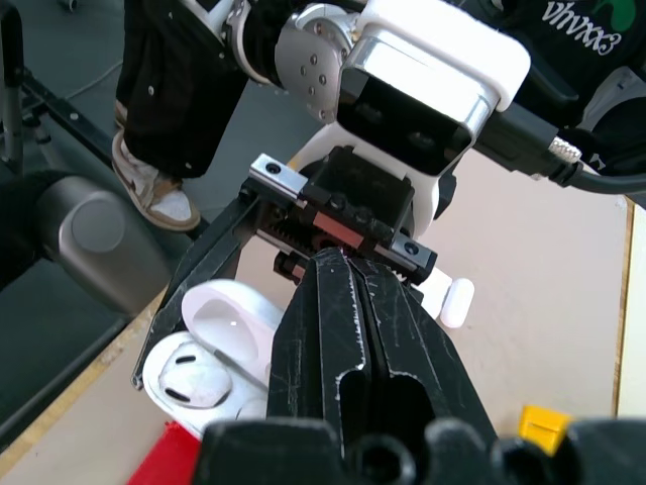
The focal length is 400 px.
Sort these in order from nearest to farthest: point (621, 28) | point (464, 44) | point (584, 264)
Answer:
point (464, 44), point (584, 264), point (621, 28)

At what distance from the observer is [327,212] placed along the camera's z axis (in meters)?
0.127

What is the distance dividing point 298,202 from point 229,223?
23 millimetres

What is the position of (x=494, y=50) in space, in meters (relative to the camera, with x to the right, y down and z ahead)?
(0.043, -0.046, 0.097)

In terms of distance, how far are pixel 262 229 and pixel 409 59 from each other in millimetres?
78

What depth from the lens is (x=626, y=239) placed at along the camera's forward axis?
21.10 inches

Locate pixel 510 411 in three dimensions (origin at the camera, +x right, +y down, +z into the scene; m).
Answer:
(0.162, 0.146, 0.332)

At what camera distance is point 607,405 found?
0.377 meters

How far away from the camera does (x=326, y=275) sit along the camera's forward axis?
0.250 feet

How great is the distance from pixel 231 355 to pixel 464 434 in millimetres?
58

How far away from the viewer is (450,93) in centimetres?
9.8

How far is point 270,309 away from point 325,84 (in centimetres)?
16.7

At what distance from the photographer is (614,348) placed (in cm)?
42.0

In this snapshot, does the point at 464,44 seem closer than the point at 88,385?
Yes

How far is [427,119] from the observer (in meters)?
0.103

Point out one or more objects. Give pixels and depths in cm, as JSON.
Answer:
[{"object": "open case", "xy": [226, 323], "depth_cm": 9.5}]

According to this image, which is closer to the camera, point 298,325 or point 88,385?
point 298,325

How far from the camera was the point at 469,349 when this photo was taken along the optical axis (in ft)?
1.138
